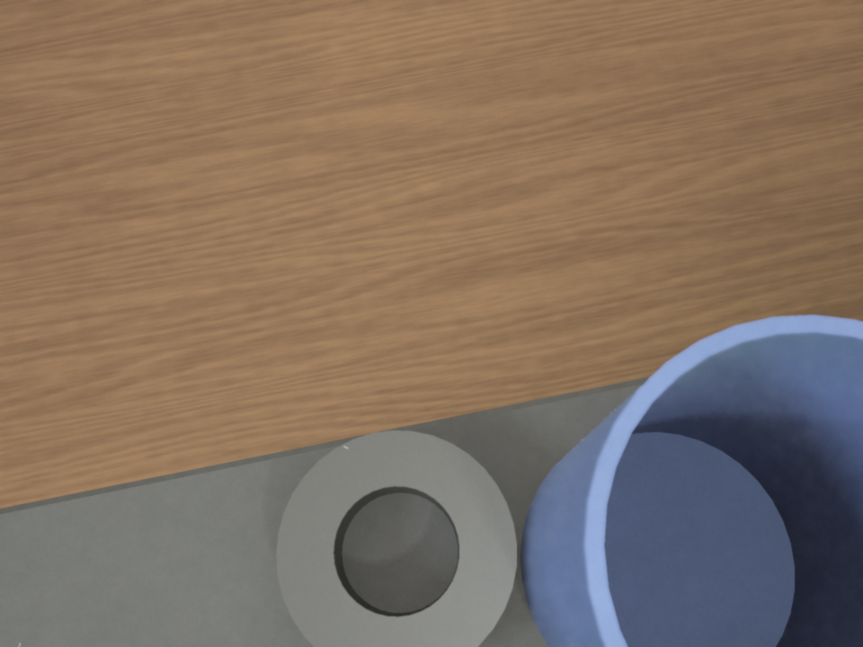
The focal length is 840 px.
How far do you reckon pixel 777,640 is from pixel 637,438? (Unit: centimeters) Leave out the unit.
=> 6.2
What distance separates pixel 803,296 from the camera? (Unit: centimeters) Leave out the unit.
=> 106.8
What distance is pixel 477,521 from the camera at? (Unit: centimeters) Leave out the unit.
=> 21.4
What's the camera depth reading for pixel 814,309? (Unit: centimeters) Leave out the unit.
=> 106.3
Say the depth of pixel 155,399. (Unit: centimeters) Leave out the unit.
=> 103.8
